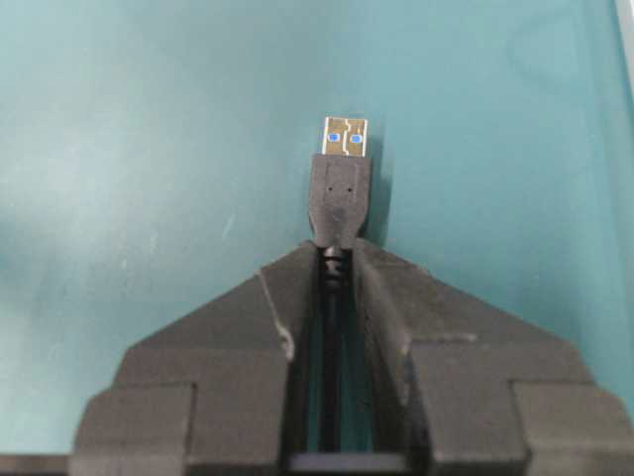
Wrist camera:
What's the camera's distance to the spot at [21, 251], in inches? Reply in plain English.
The camera is separated from the spot at [21, 251] by 6.0 in.
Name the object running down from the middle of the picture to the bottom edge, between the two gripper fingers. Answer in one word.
cable
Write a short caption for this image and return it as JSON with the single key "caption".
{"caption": "A dark robotic gripper holds a black USB cable by its connector above a blue-green surface."}
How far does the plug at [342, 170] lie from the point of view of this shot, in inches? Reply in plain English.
The plug at [342, 170] is at a depth of 6.2 in.
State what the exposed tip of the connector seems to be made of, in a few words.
Shiny metal
